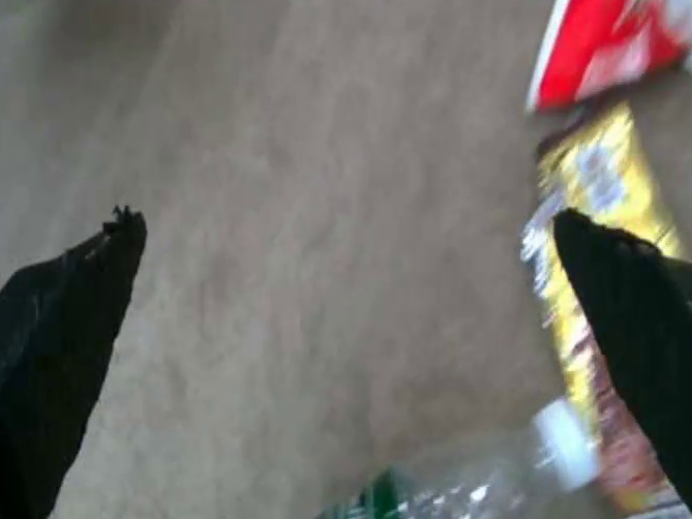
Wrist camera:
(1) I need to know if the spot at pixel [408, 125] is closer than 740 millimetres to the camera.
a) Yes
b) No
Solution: a
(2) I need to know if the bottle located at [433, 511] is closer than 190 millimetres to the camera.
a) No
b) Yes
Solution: a
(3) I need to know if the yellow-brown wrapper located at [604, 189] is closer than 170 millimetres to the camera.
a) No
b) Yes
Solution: a
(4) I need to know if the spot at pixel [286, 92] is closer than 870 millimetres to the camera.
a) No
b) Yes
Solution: b
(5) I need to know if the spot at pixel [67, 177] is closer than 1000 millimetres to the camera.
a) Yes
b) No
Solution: a
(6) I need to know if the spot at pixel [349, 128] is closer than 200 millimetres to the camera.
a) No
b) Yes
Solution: a
